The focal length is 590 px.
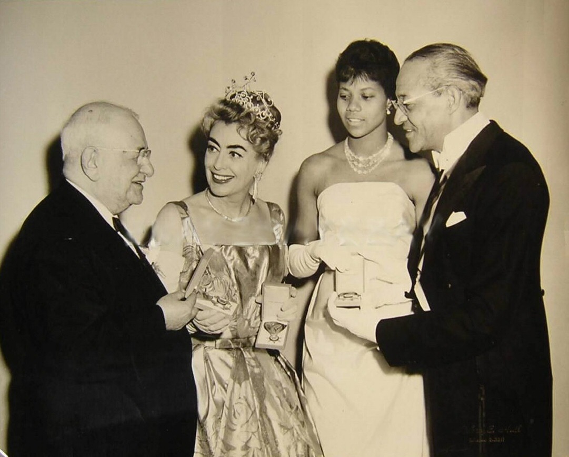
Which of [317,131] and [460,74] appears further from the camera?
[317,131]

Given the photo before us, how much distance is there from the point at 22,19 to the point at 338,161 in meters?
1.26

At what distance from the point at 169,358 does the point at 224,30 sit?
3.92 feet

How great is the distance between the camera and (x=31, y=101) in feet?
7.11

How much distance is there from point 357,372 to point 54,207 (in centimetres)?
109

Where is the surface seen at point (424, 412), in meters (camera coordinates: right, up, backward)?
(0.46, -0.61, -1.94)

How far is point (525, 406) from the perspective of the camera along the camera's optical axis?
180 cm

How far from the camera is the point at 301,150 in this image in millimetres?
2227

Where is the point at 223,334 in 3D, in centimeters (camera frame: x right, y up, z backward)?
(-21, -36, -200)

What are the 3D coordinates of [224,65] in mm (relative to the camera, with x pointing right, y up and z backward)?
(-225, 613, -2211)

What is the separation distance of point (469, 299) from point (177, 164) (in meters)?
1.19

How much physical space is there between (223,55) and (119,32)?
1.30ft

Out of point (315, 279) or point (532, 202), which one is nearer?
point (532, 202)

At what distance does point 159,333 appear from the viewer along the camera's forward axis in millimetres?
1830

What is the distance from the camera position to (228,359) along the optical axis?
1.99 m

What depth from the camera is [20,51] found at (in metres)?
2.16

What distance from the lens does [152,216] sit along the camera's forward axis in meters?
2.15

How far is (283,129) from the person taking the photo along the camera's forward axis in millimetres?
2230

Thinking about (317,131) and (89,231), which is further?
(317,131)

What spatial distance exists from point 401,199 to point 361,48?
53cm

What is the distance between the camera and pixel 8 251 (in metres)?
2.16
